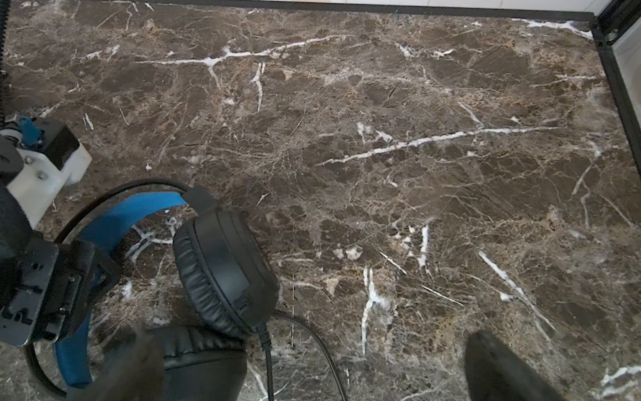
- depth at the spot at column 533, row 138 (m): 0.379
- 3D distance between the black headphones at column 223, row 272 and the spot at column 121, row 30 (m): 0.391
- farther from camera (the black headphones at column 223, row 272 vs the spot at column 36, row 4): spot at column 36, row 4
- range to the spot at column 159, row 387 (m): 0.098
